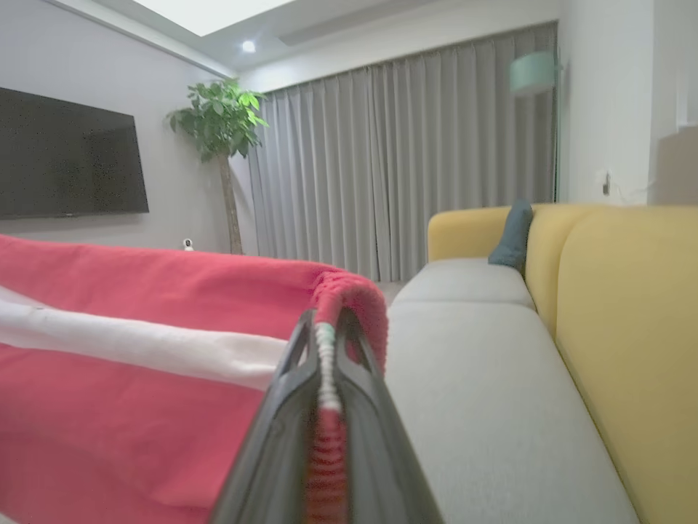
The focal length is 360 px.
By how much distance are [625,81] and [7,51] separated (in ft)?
10.217

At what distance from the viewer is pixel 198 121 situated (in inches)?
123.26

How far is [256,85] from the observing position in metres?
3.839

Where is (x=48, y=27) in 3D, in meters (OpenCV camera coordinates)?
(-1.860, -1.463, 2.130)

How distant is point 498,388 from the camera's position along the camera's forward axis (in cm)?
69.1

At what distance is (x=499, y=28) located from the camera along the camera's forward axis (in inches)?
121.83

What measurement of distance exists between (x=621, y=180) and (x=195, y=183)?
3.044 m

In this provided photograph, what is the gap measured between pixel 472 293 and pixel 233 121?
105.54 inches

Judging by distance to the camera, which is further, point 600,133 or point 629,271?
point 600,133

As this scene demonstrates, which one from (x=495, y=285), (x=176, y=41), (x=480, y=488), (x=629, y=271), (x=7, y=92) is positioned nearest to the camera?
(x=480, y=488)

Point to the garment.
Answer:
[78, 364]

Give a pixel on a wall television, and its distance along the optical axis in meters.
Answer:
(29, 148), 1.938 meters

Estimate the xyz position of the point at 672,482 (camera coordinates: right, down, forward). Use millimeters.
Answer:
(372, 252, 396)

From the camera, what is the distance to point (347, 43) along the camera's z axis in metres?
3.488

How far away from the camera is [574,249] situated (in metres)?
1.014

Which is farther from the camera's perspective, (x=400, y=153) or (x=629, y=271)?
(x=400, y=153)

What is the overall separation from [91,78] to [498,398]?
10.050 ft

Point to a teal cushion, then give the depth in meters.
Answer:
(512, 233), 2.085 meters

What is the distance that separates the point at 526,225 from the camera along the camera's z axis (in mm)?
2006

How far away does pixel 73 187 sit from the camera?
7.072 ft
